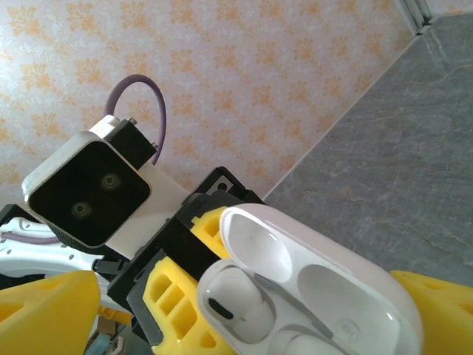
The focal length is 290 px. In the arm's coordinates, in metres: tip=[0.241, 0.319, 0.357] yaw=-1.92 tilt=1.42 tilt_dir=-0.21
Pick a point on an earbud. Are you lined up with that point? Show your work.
Earbud: pixel (237, 303)
Going straight down, the gripper lands at: (240, 283)
Error right in the picture ≈ 0.004 m
Error up in the picture ≈ -0.011 m
Picture right, in the arm's axes = (cos(yaw), sin(yaw)) = (cos(-1.92), sin(-1.92)) = (-0.342, -0.940)
Picture up, in the arm's axes = (-sin(yaw), cos(yaw)) = (0.940, -0.342)
Move = error right × picture right + error up × picture up = 0.004 × (-0.342, -0.940) + (-0.011) × (0.940, -0.342) = (-0.012, 0.000) m
Target = tip + move = (0.241, 0.319) + (-0.012, 0.000) = (0.229, 0.319) m
Distance to move = √((-0.012)² + 0.000²) = 0.012 m
Lined up (within 0.02 m)? 0.012 < 0.02, so yes
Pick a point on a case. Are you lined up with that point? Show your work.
Case: pixel (324, 292)
Going straight down, the gripper lands at: (240, 283)
Error right in the picture ≈ 0.027 m
Error up in the picture ≈ -0.013 m
Picture right, in the arm's axes = (cos(yaw), sin(yaw)) = (cos(-1.92), sin(-1.92)) = (-0.342, -0.940)
Picture up, in the arm's axes = (-sin(yaw), cos(yaw)) = (0.940, -0.342)
Move = error right × picture right + error up × picture up = 0.027 × (-0.342, -0.940) + (-0.013) × (0.940, -0.342) = (-0.021, -0.021) m
Target = tip + move = (0.241, 0.319) + (-0.021, -0.021) = (0.220, 0.298) m
Distance to move = √((-0.021)² + (-0.021)²) = 0.030 m
Lined up (within 0.02 m)? 0.030 ≥ 0.02, so no
